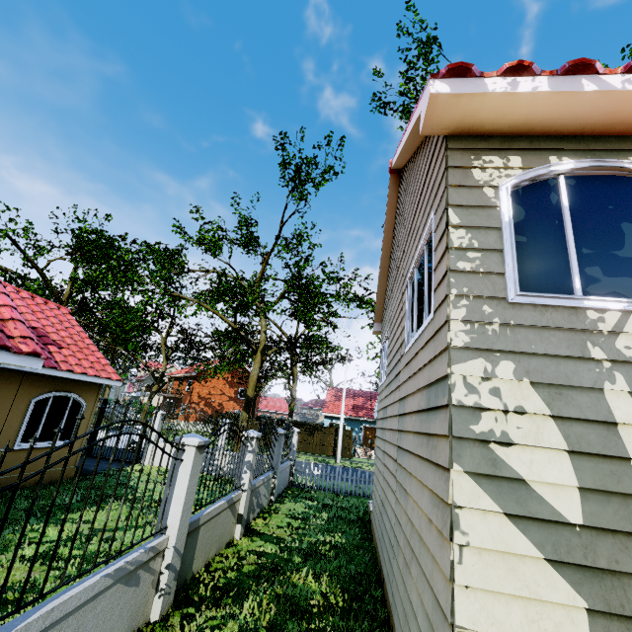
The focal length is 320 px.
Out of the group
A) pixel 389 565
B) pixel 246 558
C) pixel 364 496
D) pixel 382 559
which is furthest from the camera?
pixel 364 496

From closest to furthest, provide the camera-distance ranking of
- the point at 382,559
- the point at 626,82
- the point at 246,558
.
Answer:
the point at 626,82
the point at 382,559
the point at 246,558

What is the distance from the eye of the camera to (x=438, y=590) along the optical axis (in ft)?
8.31

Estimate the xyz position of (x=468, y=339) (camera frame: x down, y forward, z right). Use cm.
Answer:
(21, 281, 136)

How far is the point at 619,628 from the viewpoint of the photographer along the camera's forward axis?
210 cm

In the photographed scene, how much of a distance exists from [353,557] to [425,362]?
6.08 meters

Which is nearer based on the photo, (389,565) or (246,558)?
(389,565)

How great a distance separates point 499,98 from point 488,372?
2.70m

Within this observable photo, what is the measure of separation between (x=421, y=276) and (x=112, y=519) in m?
8.98

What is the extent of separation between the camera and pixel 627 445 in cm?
243

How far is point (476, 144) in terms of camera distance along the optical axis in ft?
11.4

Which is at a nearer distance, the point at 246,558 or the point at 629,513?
the point at 629,513

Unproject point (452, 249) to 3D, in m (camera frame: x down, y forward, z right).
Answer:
(-0.66, 3.12, 1.35)

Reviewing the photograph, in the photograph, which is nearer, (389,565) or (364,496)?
(389,565)

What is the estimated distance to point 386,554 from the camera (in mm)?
5625

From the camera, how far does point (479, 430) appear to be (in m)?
2.57

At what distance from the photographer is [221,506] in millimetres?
6457

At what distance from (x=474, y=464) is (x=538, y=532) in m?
0.59

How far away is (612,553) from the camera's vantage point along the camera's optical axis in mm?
2229

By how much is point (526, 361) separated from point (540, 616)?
5.81 feet

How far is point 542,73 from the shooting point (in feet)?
10.1

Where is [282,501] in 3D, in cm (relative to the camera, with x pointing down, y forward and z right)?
(661, 1127, -118)

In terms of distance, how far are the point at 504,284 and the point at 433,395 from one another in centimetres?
126
